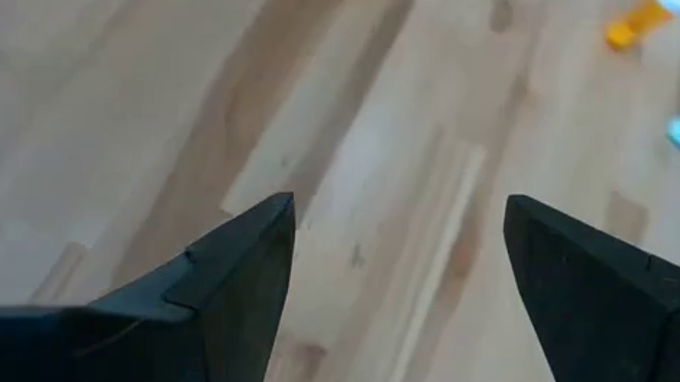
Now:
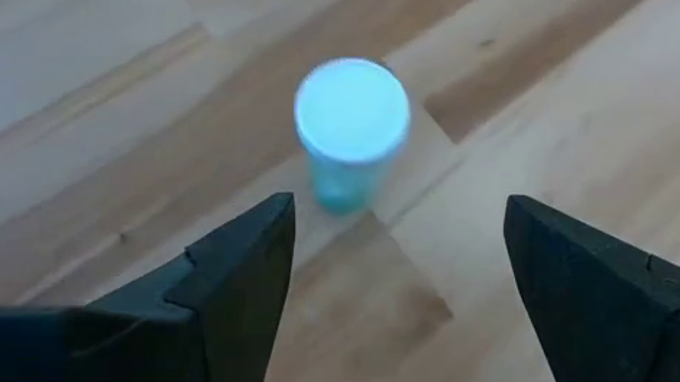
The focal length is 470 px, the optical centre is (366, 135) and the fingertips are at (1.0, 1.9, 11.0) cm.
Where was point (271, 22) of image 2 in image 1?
[128, 215]
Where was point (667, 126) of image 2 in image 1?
[409, 169]
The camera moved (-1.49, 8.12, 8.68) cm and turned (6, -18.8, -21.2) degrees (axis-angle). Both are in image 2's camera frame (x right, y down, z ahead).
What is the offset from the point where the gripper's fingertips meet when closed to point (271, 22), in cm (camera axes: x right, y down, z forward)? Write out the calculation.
In image 1: (128, 215)
Lens distortion: small
Corrected for the turn = (128, 215) rotated by (-6, 18.8, 21.2) degrees = (275, 197)
Shift in y = 197 - 22 = 175 px
Pixels from centre = 197 - 135 = 62 px
Depth = (focal length · move down - pixels from centre · move ahead) / shift = (470 · 8.12 - 62 · 8.68) / 175 = (3816.4 - 538.16) / 175 = 3278.24 / 175 = 18.7 cm
Right of the camera = (x - centre x) · depth / focal length = (271 - 366) · 18.7 / 470 = -3.8 cm
Down from the camera = (y - centre y) · depth / focal length = (22 - 135) · 18.7 / 470 = -4.5 cm
Offset = (right, down, depth) - fingertips = (-3.8, -4.5, 18.7) - (1.0, 1.9, 11.0) = (-4.8, -6.4, 7.7) cm
Would the fingertips close on that exact spot? no
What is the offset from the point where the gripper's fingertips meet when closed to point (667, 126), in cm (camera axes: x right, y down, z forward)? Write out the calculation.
In image 1: (409, 169)
Lens distortion: small
Corrected for the turn = (409, 169) rotated by (-6, 18.8, 21.2) degrees = (547, 268)
Shift in y = 268 - 126 = 142 px
Pixels from centre = 268 - 135 = 133 px
Depth = (focal length · move down - pixels from centre · move ahead) / shift = (470 · 8.12 - 133 · 8.68) / 142 = (3816.4 - 1154.44) / 142 = 2661.96 / 142 = 18.7 cm
Right of the camera ≈ 12.1 cm
Down from the camera ≈ -0.4 cm
Offset = (right, down, depth) - fingertips = (12.1, -0.4, 18.7) - (1.0, 1.9, 11.0) = (11.1, -2.3, 7.7) cm
Would the fingertips close on that exact spot? no
